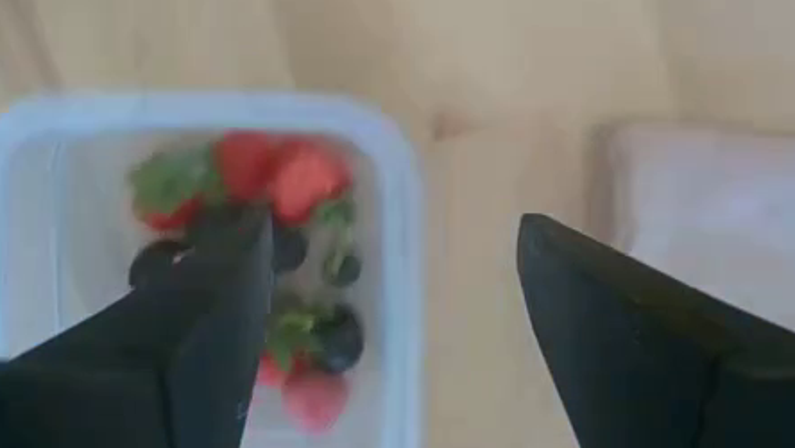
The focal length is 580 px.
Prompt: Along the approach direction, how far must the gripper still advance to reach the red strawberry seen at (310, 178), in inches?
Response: about 3.9in

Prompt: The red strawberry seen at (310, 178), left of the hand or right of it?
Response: left

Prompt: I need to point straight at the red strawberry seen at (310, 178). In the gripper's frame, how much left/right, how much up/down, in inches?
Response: left: 1.0in, down: 1.2in

